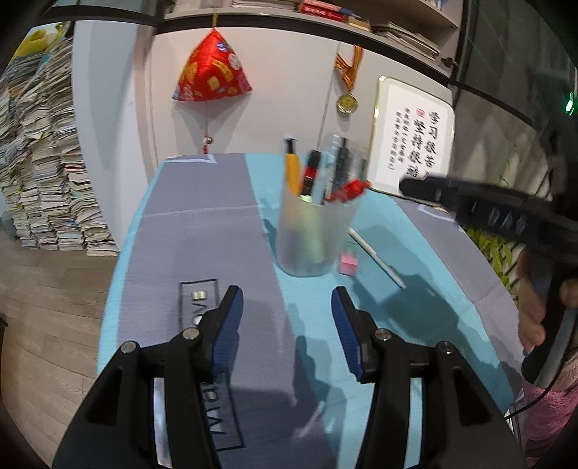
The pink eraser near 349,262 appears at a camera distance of 24.4cm.
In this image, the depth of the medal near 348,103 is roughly 57.6cm.
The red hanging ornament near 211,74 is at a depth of 34.7cm.
